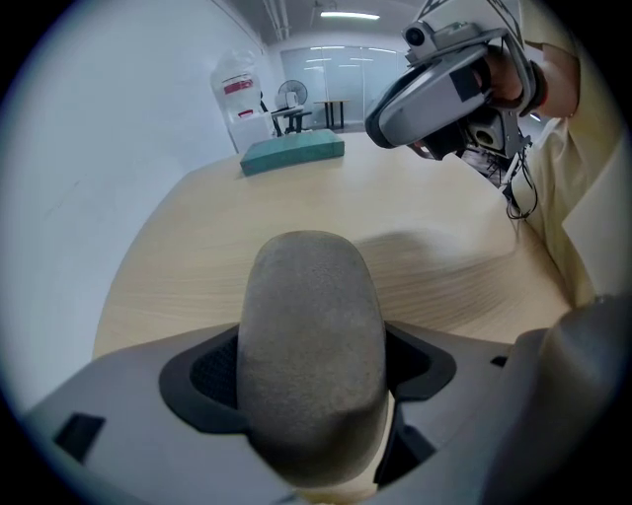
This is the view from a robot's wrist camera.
Estimate how far from the lens the smooth grey stone at pixel (311, 326) is. (in centimeters) ~6.0 cm
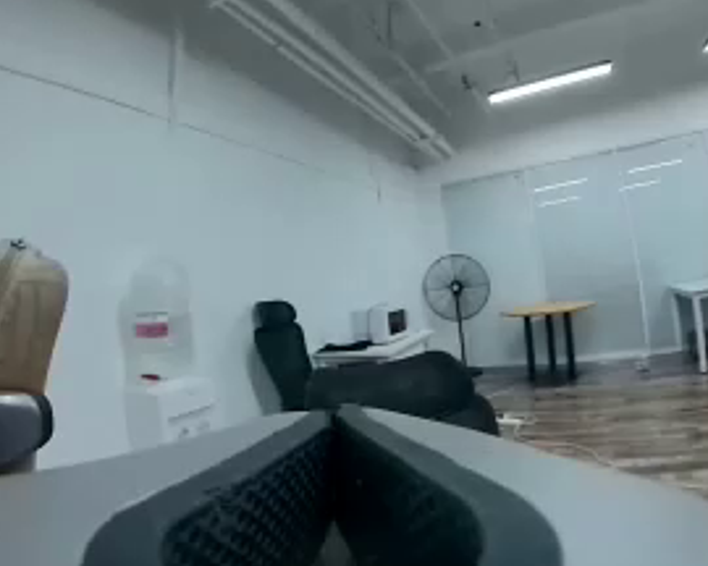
Estimate how far from the lens the spot at (313, 224) is. (in centimeters) ~301.7 cm
